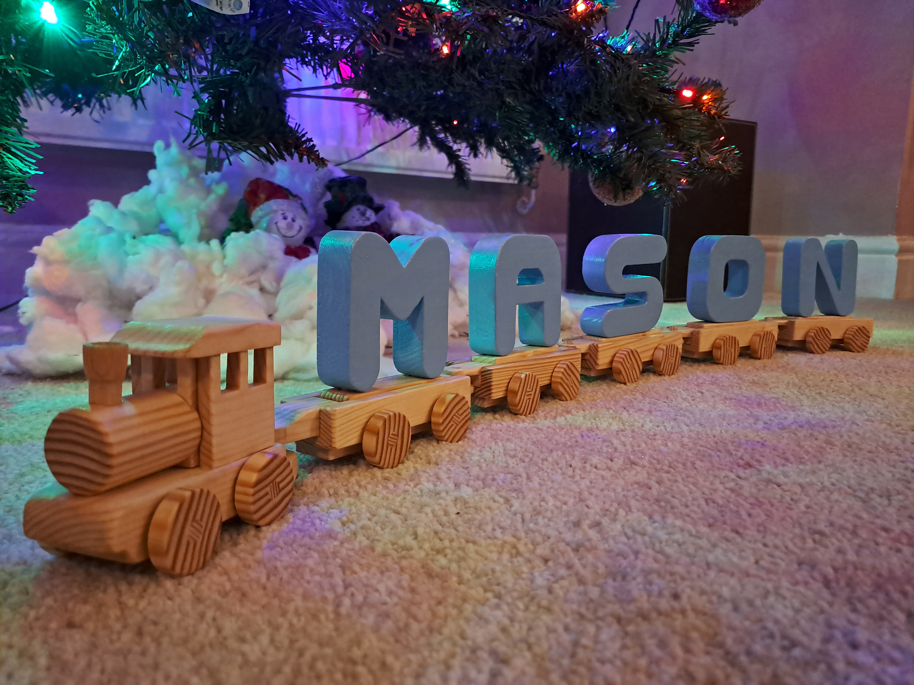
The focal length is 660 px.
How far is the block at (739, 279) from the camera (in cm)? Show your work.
Edges: (725, 235), (725, 322)
Physical size ≈ 8.9 cm
Size in pixels = 322 - 235 = 87 px
Depth = focal length × physical size / size in pixels = 660 × 8.9 / 87 = 67.5 cm
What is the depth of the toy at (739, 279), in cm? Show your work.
Edges: (725, 235), (725, 322)
Physical size ≈ 9.0 cm
Size in pixels = 322 - 235 = 87 px
Depth = focal length × physical size / size in pixels = 660 × 9.0 / 87 = 68.3 cm
